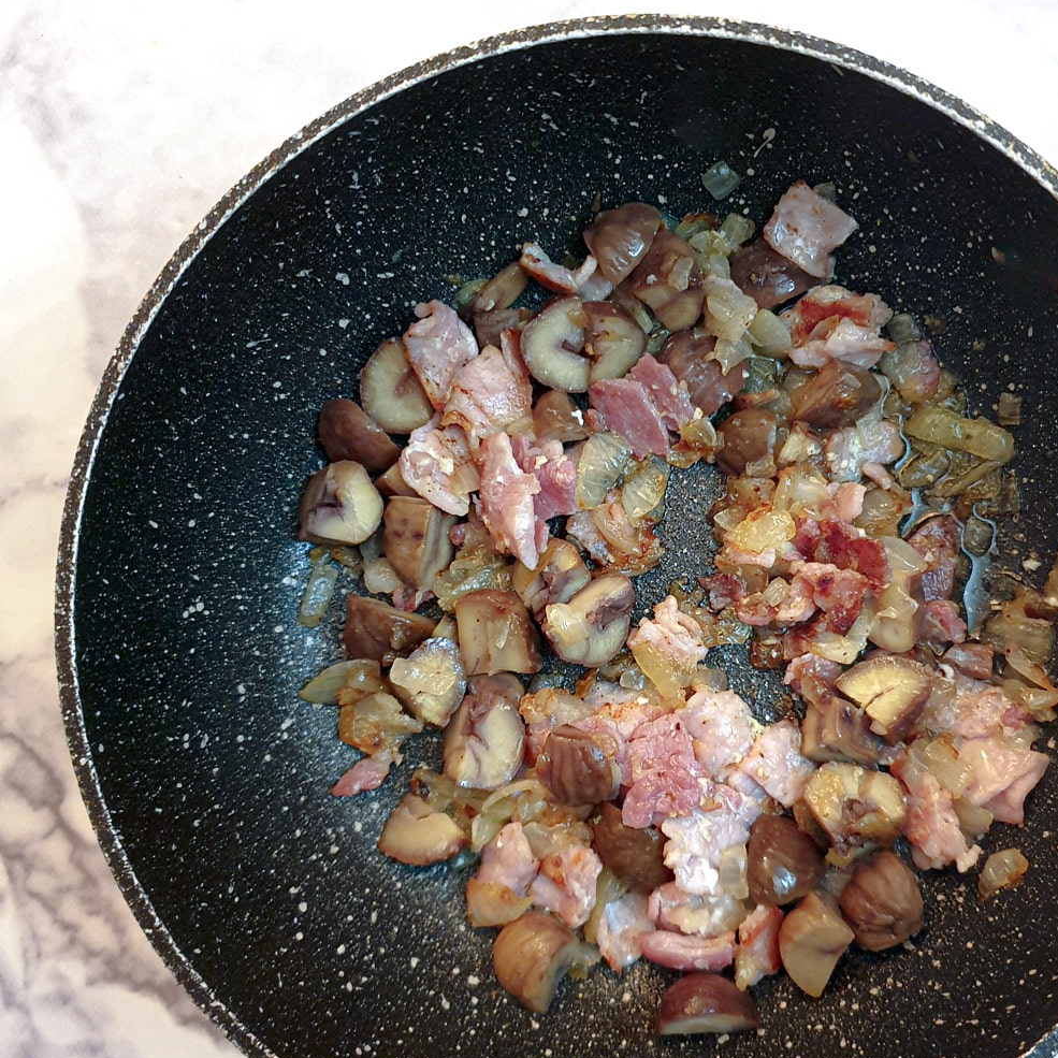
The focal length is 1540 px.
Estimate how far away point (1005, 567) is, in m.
0.405
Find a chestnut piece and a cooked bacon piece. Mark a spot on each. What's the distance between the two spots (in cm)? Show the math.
Chestnut piece: at (484, 736), depth: about 39.2 cm
Cooked bacon piece: at (509, 503), depth: about 38.7 cm
Gap across the image: about 5.9 cm
Depth gap = 39.2 - 38.7 = 0.5 cm
Distance = sqrt(gap across the image^2 + depth gap^2) = sqrt(5.9^2 + 0.5^2) = 5.9 cm
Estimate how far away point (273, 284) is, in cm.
36.8
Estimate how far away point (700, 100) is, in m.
0.372
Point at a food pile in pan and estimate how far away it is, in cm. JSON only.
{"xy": [633, 684], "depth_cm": 40.5}
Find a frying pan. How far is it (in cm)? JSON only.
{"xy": [273, 756], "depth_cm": 39.0}
